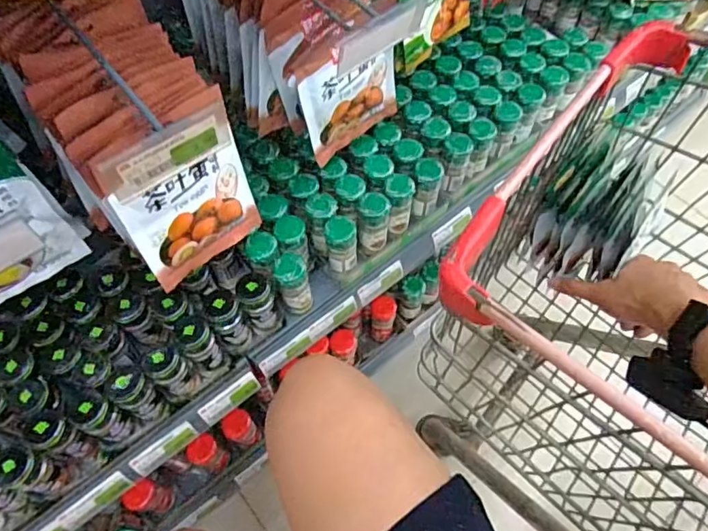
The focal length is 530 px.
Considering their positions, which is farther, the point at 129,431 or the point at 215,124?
the point at 129,431

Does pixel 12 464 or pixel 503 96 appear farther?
pixel 503 96

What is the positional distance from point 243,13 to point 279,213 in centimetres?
24.6

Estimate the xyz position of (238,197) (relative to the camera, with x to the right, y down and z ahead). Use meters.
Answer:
(-0.120, -0.071, 0.546)

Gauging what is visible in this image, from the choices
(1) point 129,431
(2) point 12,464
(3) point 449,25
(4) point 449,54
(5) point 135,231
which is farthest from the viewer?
(4) point 449,54

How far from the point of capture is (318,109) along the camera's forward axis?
56.9 centimetres

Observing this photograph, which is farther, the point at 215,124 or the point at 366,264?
the point at 366,264

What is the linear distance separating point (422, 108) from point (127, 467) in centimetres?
60.7

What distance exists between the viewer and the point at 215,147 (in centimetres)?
42.7

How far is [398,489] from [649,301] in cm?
30.3

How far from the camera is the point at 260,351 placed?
2.283ft

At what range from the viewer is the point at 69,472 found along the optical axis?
607 mm

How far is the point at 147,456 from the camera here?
2.143ft

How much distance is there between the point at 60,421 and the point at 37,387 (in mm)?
53

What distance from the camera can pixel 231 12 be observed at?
0.537 metres

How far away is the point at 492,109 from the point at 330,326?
1.277ft

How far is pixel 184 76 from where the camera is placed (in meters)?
0.467

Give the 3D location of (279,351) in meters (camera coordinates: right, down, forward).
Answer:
(-0.100, 0.115, 0.713)

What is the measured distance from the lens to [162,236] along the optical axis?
1.639 feet

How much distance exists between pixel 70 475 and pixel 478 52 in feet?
2.570

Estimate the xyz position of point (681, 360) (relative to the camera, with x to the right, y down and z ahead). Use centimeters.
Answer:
(28.6, 8.3, 46.2)

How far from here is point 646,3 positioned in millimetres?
831

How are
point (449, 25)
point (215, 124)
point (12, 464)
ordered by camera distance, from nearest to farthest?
1. point (215, 124)
2. point (12, 464)
3. point (449, 25)
